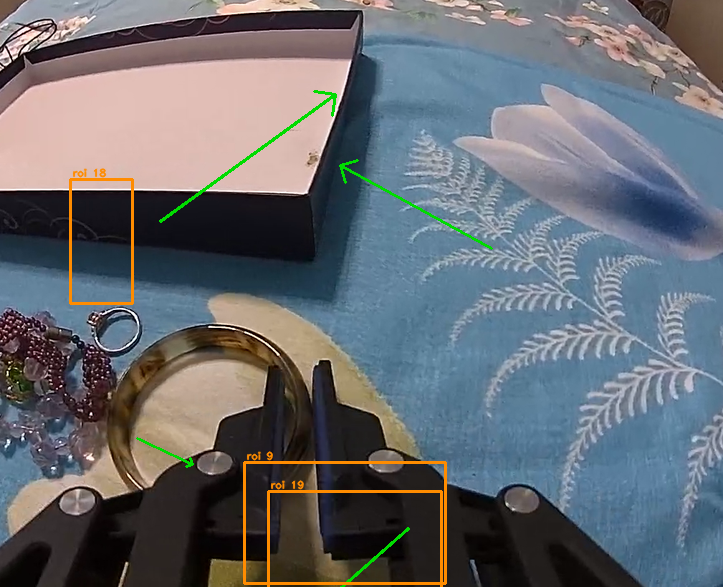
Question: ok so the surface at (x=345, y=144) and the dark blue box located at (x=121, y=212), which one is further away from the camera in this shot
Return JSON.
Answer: {"result": "surface at (x=345, y=144)"}

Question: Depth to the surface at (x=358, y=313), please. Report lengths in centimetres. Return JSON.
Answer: {"result_cm": 14.6}

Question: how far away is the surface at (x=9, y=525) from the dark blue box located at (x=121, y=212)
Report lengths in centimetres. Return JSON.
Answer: {"result_cm": 12.2}

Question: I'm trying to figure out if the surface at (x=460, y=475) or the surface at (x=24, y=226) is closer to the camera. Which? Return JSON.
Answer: {"result": "surface at (x=460, y=475)"}

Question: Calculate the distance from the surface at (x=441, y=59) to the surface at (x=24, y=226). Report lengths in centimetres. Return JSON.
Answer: {"result_cm": 25.5}

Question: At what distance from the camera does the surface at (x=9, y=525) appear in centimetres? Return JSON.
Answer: {"result_cm": 9.3}

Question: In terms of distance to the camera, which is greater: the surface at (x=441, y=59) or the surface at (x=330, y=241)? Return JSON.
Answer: {"result": "surface at (x=441, y=59)"}

